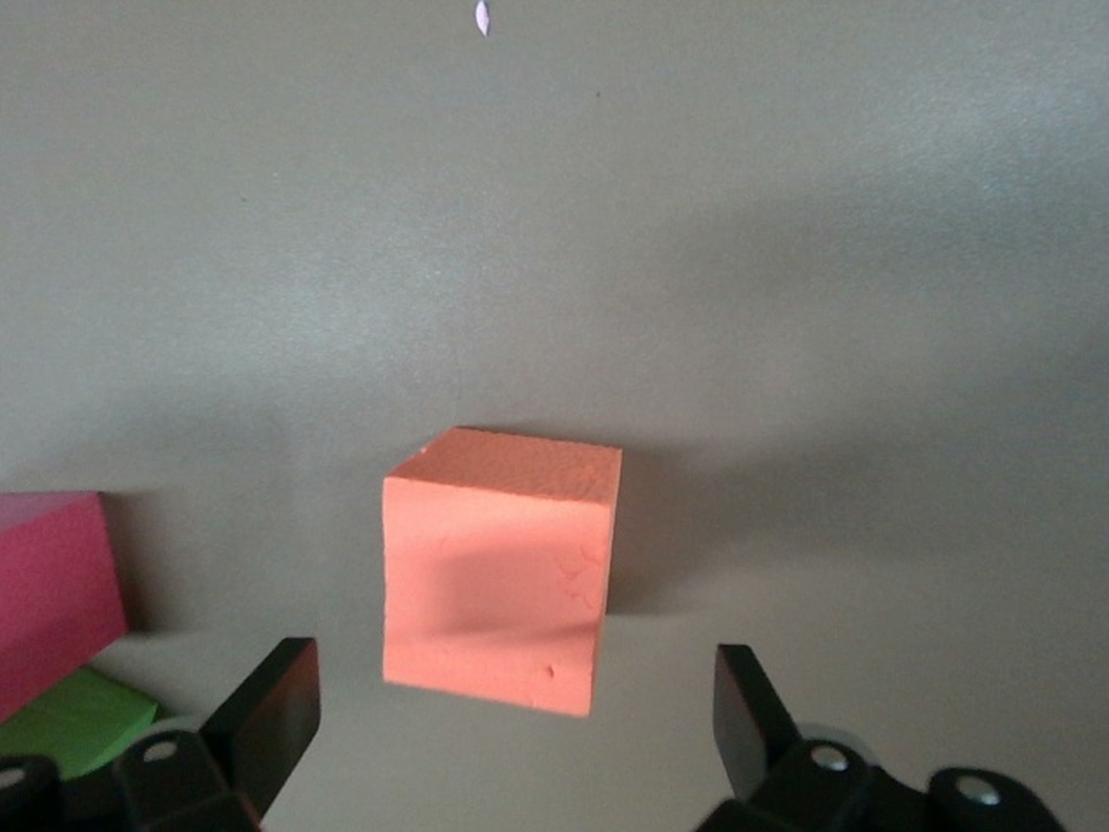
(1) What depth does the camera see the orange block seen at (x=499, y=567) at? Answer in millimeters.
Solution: The depth is 176 mm.
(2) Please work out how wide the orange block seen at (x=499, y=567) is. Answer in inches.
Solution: Something like 2.4 in.
